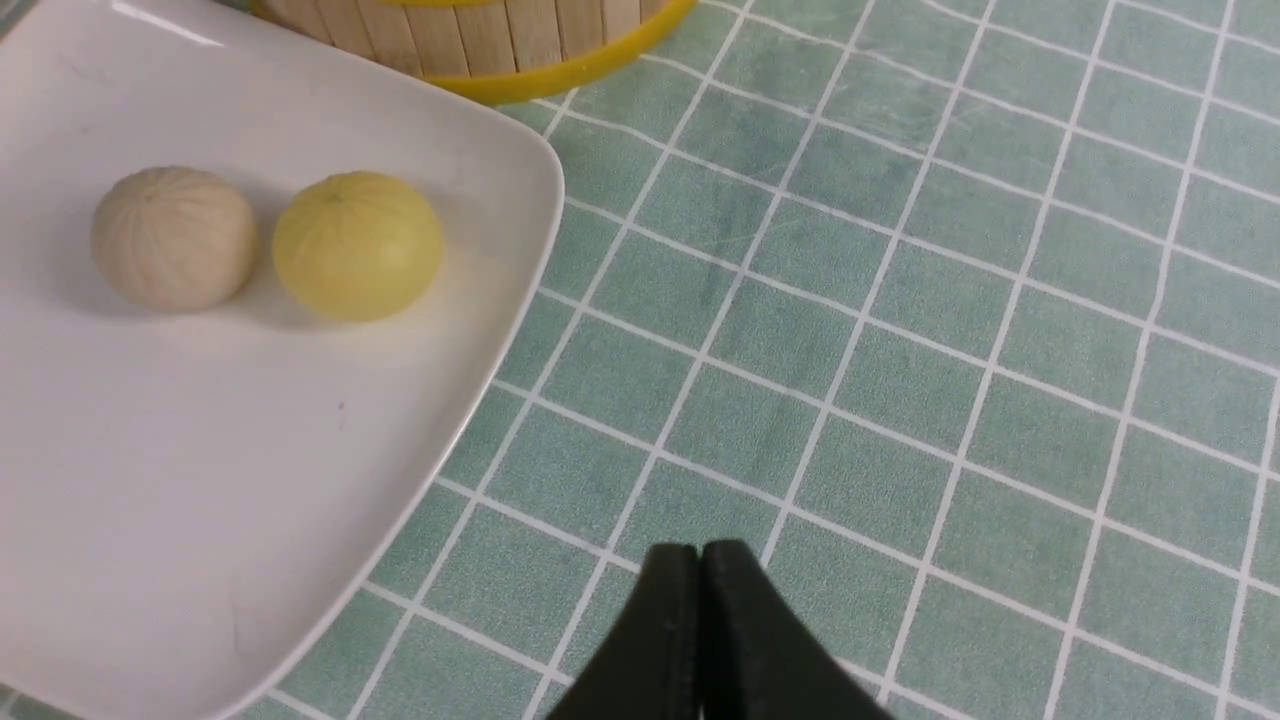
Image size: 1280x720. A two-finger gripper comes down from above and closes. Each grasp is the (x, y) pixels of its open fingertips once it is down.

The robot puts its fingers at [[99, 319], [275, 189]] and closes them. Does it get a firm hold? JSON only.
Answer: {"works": true}

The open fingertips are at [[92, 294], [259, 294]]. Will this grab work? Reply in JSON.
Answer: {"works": true}

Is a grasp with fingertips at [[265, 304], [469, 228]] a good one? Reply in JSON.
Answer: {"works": true}

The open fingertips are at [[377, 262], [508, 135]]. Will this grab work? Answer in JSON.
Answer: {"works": false, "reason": "finger_hits_object"}

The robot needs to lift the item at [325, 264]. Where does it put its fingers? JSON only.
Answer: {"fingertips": [[266, 315], [465, 211]]}

